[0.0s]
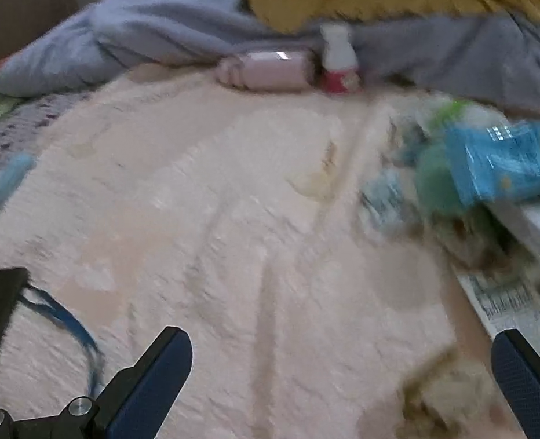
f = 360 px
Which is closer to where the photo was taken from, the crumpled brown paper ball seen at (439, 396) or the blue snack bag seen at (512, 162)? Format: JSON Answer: {"answer": "crumpled brown paper ball"}
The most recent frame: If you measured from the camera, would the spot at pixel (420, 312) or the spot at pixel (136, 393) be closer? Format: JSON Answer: {"answer": "spot at pixel (136, 393)"}
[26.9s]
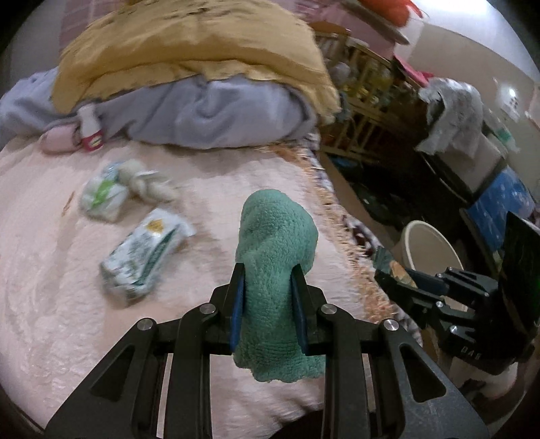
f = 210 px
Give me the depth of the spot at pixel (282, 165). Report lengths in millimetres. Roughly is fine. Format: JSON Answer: {"answer_mm": 366}
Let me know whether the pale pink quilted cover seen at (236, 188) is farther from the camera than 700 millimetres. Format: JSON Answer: {"answer": false}
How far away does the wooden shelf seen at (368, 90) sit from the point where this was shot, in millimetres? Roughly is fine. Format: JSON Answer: {"answer_mm": 812}
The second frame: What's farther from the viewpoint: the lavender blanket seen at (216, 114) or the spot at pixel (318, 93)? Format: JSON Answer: {"answer": "spot at pixel (318, 93)"}
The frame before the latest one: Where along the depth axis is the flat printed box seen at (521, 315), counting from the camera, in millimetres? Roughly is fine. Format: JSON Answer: {"answer_mm": 186}
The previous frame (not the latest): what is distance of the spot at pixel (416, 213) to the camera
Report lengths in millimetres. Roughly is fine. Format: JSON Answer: {"answer_mm": 279}
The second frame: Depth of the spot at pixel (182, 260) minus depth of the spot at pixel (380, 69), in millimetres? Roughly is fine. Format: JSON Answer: {"answer_mm": -477}
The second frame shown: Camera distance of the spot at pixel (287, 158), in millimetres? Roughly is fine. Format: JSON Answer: {"answer_mm": 387}
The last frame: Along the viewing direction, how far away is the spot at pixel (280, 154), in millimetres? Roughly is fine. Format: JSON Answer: {"answer_mm": 394}
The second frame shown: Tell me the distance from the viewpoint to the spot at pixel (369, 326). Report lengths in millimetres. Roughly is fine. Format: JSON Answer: {"answer_mm": 68}
